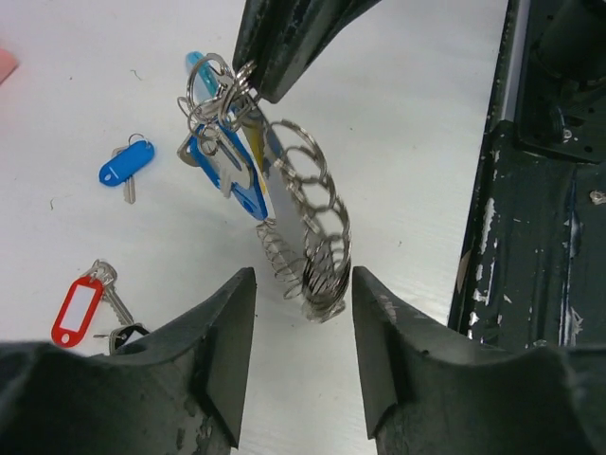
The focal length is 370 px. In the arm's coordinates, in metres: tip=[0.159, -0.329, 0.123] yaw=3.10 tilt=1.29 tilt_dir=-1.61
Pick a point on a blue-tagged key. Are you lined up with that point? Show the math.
Blue-tagged key: at (123, 166)
Where the gripper would land if lowered vertically: (309, 320)
Gap right in the picture ≈ -0.143 m
Gap up in the picture ≈ 0.119 m
Picture right, in the arm's axes = (cos(yaw), sin(yaw)) = (cos(3.10), sin(3.10)) = (-0.999, 0.042)
Picture up, in the arm's axes = (-sin(yaw), cos(yaw)) = (-0.042, -0.999)
Move = gap right * picture right + gap up * picture up = -0.143 * (-0.999, 0.042) + 0.119 * (-0.042, -0.999) = (0.138, -0.125) m
Goal = tip + move = (0.159, -0.329) + (0.138, -0.125) = (0.297, -0.454) m
Distance to move = sqrt(0.138^2 + (-0.125)^2) = 0.186 m
Lined up (within 0.02 m)? 0.186 >= 0.02, so no
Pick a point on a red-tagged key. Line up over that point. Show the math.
Red-tagged key: at (85, 294)
Where the gripper would land if lowered vertically: (309, 320)
Gap right in the picture ≈ -0.153 m
Gap up in the picture ≈ 0.019 m
Picture right, in the arm's axes = (cos(yaw), sin(yaw)) = (cos(3.10), sin(3.10)) = (-0.999, 0.042)
Picture up, in the arm's axes = (-sin(yaw), cos(yaw)) = (-0.042, -0.999)
Move = gap right * picture right + gap up * picture up = -0.153 * (-0.999, 0.042) + 0.019 * (-0.042, -0.999) = (0.152, -0.025) m
Goal = tip + move = (0.159, -0.329) + (0.152, -0.025) = (0.311, -0.354) m
Distance to move = sqrt(0.152^2 + (-0.025)^2) = 0.154 m
Lined up already (within 0.02 m)? 0.154 >= 0.02, so no
